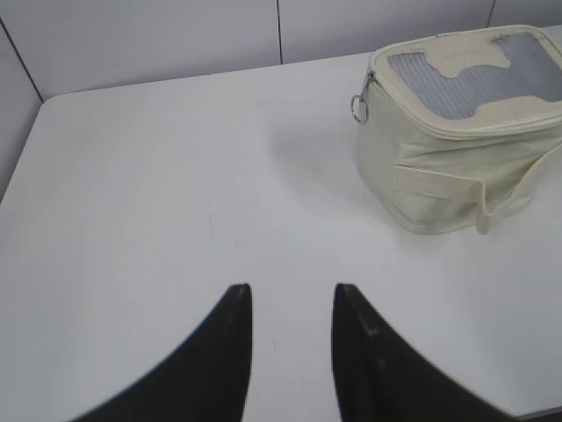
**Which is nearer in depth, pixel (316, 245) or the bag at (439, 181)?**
The bag at (439, 181) is nearer the lens.

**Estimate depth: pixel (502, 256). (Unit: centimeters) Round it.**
Maybe 43 cm.

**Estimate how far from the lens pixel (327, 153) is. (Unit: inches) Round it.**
I'd estimate 22 in.

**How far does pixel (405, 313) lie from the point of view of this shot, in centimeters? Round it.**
39 cm, roughly.

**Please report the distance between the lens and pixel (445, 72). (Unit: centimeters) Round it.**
41 cm.

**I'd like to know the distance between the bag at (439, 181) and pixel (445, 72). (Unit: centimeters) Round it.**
Somewhere around 11 cm.

